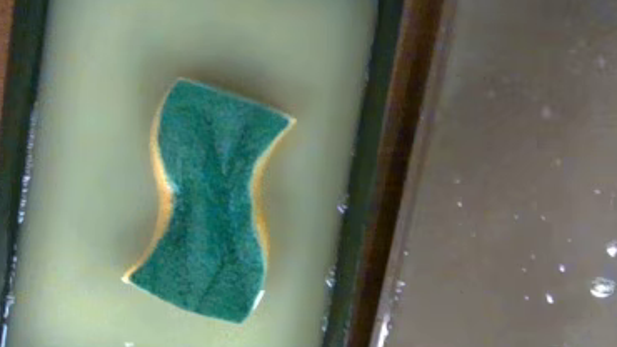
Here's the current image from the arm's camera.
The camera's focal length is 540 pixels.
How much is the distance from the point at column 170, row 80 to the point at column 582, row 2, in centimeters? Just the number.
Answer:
24.6
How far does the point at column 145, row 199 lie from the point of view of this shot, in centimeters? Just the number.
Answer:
29.7
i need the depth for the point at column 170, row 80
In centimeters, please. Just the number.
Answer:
29.7
